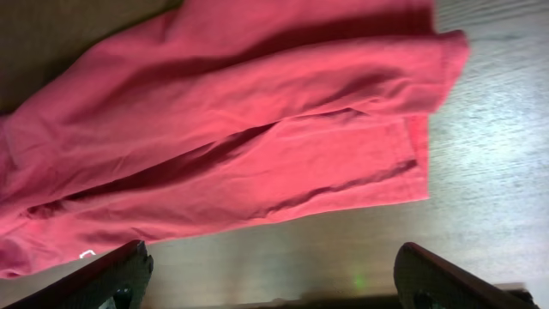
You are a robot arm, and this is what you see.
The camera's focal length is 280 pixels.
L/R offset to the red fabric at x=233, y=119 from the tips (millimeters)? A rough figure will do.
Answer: 32mm left.
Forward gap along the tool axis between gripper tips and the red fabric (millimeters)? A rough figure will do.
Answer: About 144mm.
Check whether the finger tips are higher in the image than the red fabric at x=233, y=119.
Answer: No.
